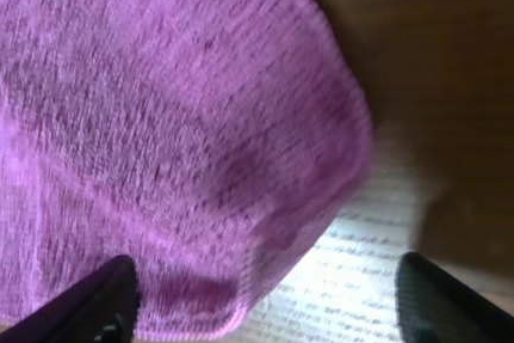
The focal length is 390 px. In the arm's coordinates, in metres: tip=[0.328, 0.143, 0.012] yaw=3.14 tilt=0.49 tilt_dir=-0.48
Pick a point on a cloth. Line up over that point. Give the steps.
Cloth: pixel (127, 117)
Going straight down, the gripper lands at: (286, 255)
Gap right in the picture ≈ -0.053 m
Gap up in the picture ≈ 0.035 m
Picture right, in the arm's axes = (cos(yaw), sin(yaw)) = (cos(3.14), sin(3.14)) = (-1.000, 0.002)
Picture up, in the arm's axes = (-sin(yaw), cos(yaw)) = (-0.002, -1.000)
Move = gap right · picture right + gap up · picture up = -0.053 · (-1.000, 0.002) + 0.035 · (-0.002, -1.000) = (0.053, -0.035) m
New position = tip + move = (0.328, 0.143) + (0.053, -0.035) = (0.381, 0.108) m
Distance to move = √(0.053² + (-0.035)²) = 0.064 m
Already lined up (within 0.02 m)? 0.064 ≥ 0.02, so no
